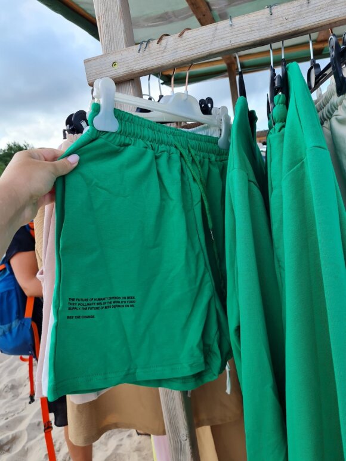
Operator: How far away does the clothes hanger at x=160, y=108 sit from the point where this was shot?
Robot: Somewhere near 70.4 centimeters.
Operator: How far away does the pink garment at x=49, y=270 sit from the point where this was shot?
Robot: Somewhere near 65.5 centimeters.
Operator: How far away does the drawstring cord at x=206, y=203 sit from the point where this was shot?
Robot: Somewhere near 71.3 centimeters.
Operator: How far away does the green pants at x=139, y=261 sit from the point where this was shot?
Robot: Somewhere near 64.6 centimeters.
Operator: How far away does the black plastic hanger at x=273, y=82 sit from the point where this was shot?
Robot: Somewhere near 67.1 centimeters.
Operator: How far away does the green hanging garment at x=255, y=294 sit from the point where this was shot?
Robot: Somewhere near 56.9 centimeters.
